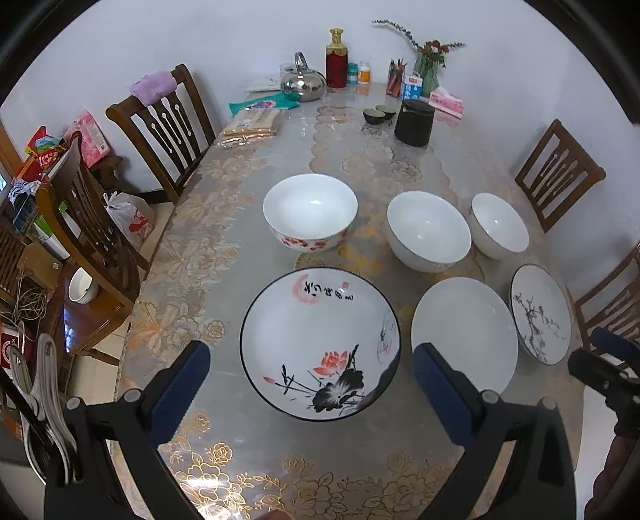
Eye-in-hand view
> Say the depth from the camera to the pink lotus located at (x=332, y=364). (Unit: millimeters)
Somewhere near 267 mm.
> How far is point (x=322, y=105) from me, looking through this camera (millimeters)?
Its depth is about 630 mm.
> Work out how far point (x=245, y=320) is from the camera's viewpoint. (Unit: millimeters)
I'd estimate 272 mm.
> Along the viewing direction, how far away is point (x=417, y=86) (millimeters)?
About 603 mm.
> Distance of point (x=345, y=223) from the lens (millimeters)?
315 mm, roughly.
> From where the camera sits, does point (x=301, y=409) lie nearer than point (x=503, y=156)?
Yes.
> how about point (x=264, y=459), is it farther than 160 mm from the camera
Yes.
